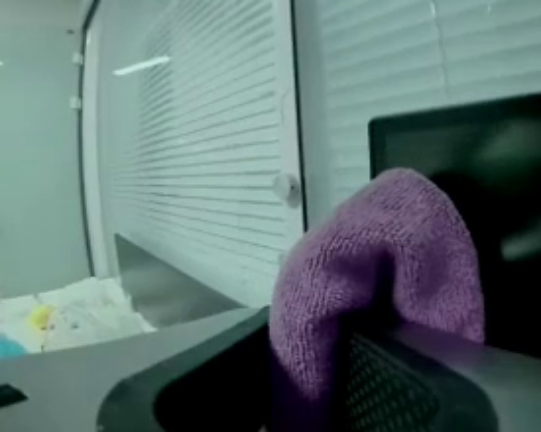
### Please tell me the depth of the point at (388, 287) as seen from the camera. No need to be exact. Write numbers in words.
Nine centimetres

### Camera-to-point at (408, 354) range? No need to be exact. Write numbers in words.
Seven centimetres

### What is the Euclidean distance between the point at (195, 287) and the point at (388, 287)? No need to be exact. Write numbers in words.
Fifty centimetres

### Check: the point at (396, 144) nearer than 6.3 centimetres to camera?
No

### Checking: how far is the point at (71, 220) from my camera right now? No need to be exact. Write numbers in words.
Two hundred four centimetres

